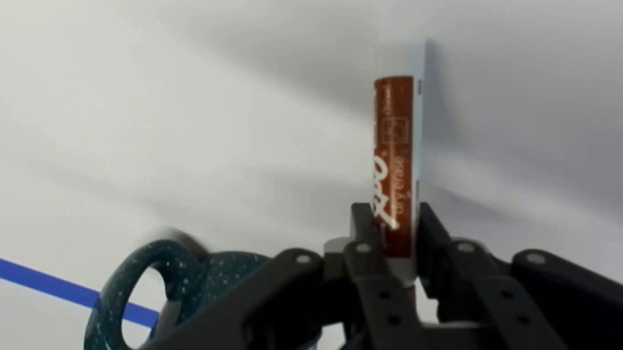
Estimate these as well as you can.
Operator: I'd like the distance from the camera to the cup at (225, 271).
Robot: ~22.6 cm.
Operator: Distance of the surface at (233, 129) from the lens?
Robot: ~19.8 cm.
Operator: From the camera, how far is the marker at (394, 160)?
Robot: ~14.7 cm.
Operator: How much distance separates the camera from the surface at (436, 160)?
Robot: ~19.1 cm.
